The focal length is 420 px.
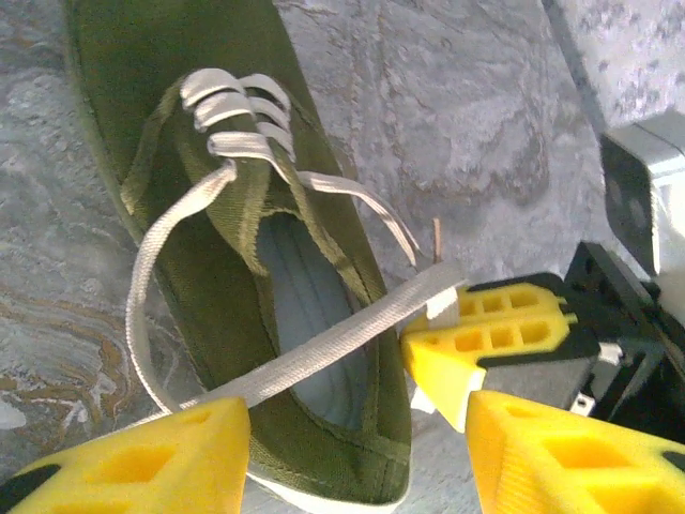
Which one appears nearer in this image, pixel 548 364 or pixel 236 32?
pixel 548 364

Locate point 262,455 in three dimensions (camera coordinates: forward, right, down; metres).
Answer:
(0.145, -0.030, 0.069)

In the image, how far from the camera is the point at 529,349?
14.6cm

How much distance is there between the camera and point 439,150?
1.018ft

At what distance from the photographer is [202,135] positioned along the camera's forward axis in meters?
0.15

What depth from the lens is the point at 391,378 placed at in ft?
0.56

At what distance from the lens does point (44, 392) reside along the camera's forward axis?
0.478 ft

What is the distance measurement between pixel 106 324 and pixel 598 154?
1.719 feet

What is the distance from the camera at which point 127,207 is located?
144 millimetres

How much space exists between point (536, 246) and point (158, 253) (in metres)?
0.31

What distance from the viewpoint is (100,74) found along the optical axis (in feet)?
0.49

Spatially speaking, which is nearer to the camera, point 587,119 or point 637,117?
point 587,119

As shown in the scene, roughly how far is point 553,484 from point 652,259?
104mm

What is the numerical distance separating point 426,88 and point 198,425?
0.30 metres

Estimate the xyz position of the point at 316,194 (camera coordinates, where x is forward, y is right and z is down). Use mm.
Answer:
(153, -11, -23)

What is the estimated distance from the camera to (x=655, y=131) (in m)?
0.13

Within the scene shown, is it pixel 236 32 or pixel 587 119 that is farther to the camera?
pixel 587 119
